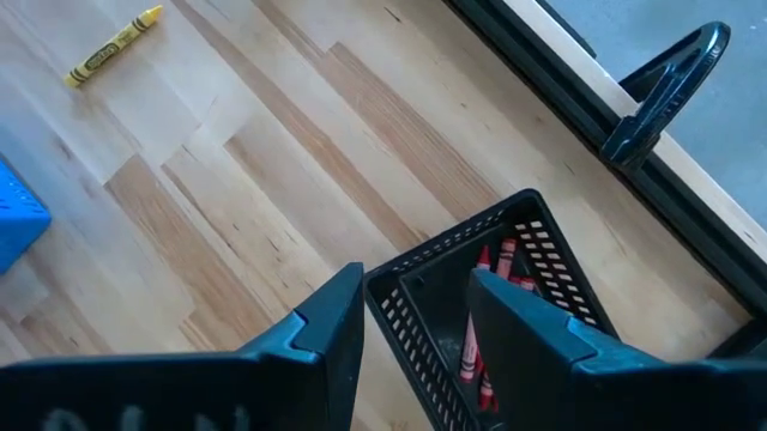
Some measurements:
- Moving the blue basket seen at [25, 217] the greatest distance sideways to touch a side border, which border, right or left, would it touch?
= right
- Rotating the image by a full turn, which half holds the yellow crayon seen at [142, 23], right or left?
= left
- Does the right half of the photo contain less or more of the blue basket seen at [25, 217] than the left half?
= less
